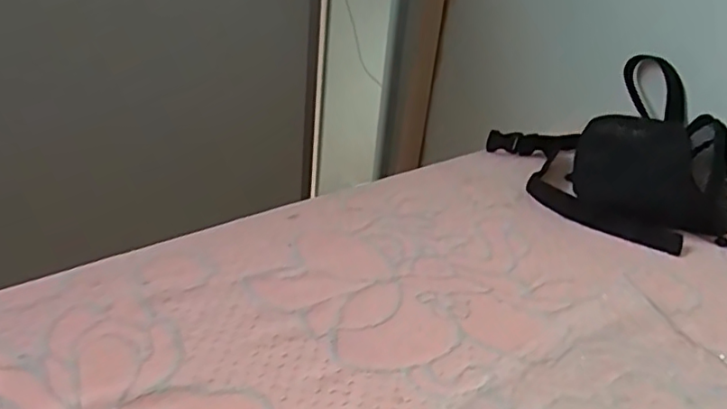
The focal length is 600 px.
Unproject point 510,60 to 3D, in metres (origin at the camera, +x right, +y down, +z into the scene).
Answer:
(0.249, -0.244, 1.021)

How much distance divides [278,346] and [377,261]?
12.9 cm

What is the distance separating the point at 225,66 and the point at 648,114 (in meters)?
0.732

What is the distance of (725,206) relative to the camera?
64.1cm

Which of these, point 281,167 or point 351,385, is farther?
point 281,167

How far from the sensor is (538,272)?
0.535 metres

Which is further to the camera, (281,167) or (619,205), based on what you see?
(281,167)

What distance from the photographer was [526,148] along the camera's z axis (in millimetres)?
732

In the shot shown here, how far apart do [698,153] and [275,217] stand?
53.6 centimetres

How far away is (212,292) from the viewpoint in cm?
47.4

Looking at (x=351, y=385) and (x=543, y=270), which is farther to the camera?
(x=543, y=270)

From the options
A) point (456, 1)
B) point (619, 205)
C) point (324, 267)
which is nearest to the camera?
point (324, 267)

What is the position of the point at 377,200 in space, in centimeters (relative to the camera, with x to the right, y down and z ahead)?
(1.4, -0.4, 61.0)

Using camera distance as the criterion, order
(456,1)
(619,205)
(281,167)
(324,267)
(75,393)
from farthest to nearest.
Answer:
(281,167)
(456,1)
(619,205)
(324,267)
(75,393)

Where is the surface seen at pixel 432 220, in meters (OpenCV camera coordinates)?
(0.068, 0.016, 0.591)

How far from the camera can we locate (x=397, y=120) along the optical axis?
1343mm

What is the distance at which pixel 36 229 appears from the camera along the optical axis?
1089 mm

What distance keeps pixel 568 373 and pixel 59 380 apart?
1.122 ft

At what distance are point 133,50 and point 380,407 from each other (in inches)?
31.23

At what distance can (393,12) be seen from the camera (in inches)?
51.93

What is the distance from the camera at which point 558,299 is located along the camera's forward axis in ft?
1.652

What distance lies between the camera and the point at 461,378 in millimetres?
419

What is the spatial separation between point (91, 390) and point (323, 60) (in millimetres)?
1081
